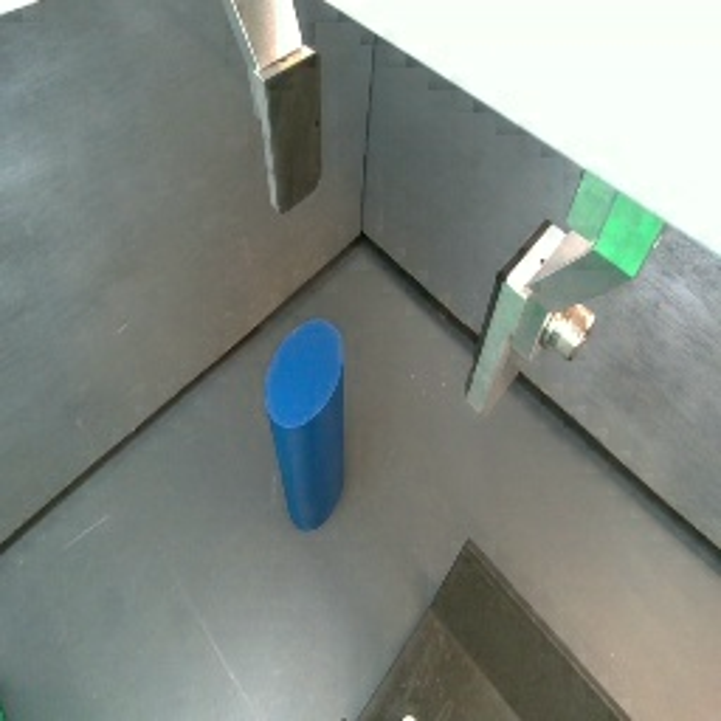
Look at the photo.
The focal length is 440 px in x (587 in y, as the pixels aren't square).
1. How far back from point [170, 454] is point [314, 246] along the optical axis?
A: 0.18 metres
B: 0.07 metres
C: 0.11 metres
B
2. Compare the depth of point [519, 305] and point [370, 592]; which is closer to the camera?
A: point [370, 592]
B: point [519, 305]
B
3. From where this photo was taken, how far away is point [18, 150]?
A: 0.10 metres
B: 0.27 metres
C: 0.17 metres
B
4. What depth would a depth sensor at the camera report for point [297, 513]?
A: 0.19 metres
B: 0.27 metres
B
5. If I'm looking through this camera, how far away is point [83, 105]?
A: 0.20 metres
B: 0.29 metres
B
